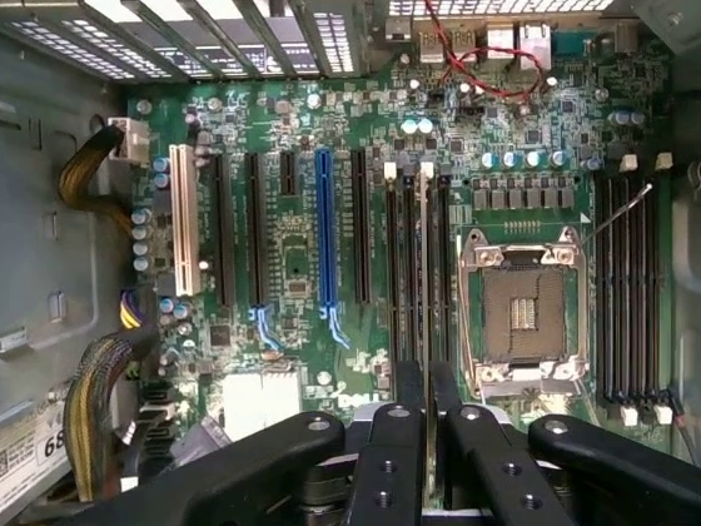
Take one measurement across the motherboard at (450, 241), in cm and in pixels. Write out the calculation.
Real size ≈ 31.5 cm
Edges: (134, 243), (669, 240)
Apparent size = √((669 − 134)² + (243 − 240)²) = 535 px
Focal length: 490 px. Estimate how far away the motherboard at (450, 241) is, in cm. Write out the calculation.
Depth = focal length × real size ÷ apparent size = 490 × 31.5 ÷ 535 = 28.9 cm
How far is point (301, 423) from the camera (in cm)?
10.3
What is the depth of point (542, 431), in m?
0.101
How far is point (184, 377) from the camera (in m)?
0.293
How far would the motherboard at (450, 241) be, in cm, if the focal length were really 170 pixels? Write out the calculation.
Depth = focal length × real size ÷ apparent size = 170 × 31.5 ÷ 535 = 10.0 cm
